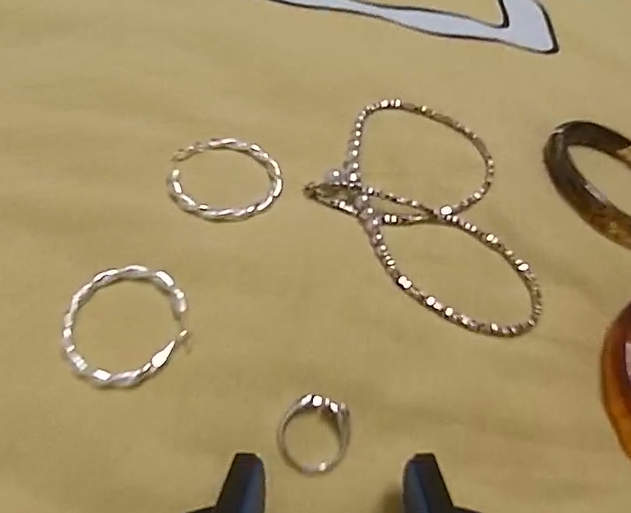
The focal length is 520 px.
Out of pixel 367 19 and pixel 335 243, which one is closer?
pixel 335 243

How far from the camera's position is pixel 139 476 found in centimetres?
11.9

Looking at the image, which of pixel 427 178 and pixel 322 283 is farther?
pixel 427 178

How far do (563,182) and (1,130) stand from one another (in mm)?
238

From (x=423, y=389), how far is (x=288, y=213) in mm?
74

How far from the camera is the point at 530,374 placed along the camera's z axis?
0.152 metres

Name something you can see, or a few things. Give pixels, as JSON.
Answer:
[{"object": "chain", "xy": [428, 218]}, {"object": "little ring", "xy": [313, 434]}]

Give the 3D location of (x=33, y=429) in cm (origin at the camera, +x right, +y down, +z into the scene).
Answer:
(-7.7, 4.4, 12.1)

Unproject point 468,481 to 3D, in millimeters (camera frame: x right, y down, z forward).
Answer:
(42, 61, 129)

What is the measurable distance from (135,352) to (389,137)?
0.129m

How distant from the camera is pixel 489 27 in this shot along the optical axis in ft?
0.959

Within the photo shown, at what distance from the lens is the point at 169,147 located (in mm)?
189

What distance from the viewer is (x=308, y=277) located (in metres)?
0.162

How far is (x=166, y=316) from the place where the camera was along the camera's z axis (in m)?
0.147

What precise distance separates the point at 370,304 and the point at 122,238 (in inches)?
3.23

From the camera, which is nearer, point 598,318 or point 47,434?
point 47,434

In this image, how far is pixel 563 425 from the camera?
14.3 centimetres

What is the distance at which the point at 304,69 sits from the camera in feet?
0.756
